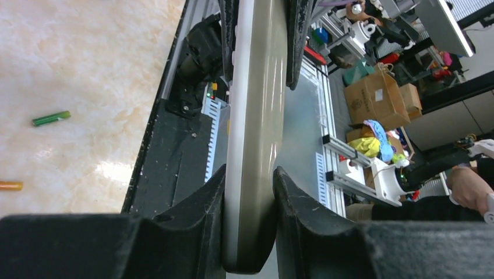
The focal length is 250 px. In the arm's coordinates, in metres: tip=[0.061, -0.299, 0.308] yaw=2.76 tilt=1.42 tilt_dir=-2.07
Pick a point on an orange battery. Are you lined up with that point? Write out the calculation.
Orange battery: pixel (13, 186)
Going straight down, the gripper lands at: (120, 232)
Offset right in the image ≈ -0.130 m
Offset up in the image ≈ 0.037 m
Image right, in the arm's axes = (cos(yaw), sin(yaw)) = (cos(2.76), sin(2.76)) = (-0.928, 0.372)
Image up, in the arm's axes = (-sin(yaw), cos(yaw)) = (-0.372, -0.928)
Move = offset right × image right + offset up × image up = -0.130 × (-0.928, 0.372) + 0.037 × (-0.372, -0.928) = (0.107, -0.083) m
New position = tip + move = (0.061, -0.299) + (0.107, -0.083) = (0.168, -0.382) m
Length of the move = √(0.107² + (-0.083)²) = 0.135 m
Lined up (within 0.02 m)? 0.135 ≥ 0.02, so no
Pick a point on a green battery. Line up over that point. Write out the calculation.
Green battery: pixel (62, 115)
Going straight down, the gripper lands at: (120, 232)
Offset right in the image ≈ -0.114 m
Offset up in the image ≈ 0.142 m
Image right, in the arm's axes = (cos(yaw), sin(yaw)) = (cos(2.76), sin(2.76)) = (-0.928, 0.372)
Image up, in the arm's axes = (-sin(yaw), cos(yaw)) = (-0.372, -0.928)
Move = offset right × image right + offset up × image up = -0.114 × (-0.928, 0.372) + 0.142 × (-0.372, -0.928) = (0.053, -0.174) m
New position = tip + move = (0.061, -0.299) + (0.053, -0.174) = (0.114, -0.473) m
Length of the move = √(0.053² + (-0.174)²) = 0.182 m
Lined up already (within 0.02 m)? 0.182 ≥ 0.02, so no
